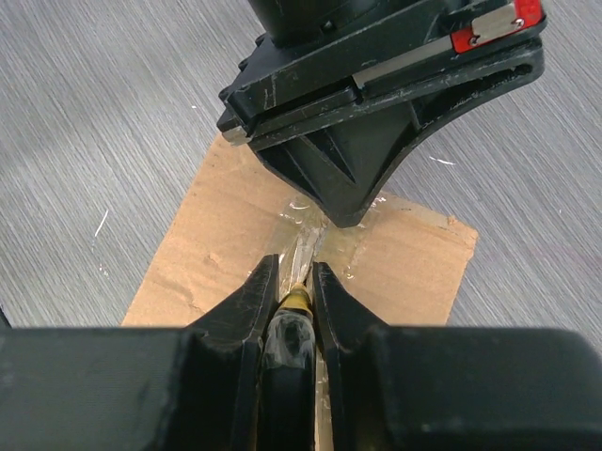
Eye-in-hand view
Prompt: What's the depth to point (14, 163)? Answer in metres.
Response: about 0.308 m

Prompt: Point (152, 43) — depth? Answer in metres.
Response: about 0.327 m

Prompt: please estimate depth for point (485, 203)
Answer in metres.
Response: about 0.317 m

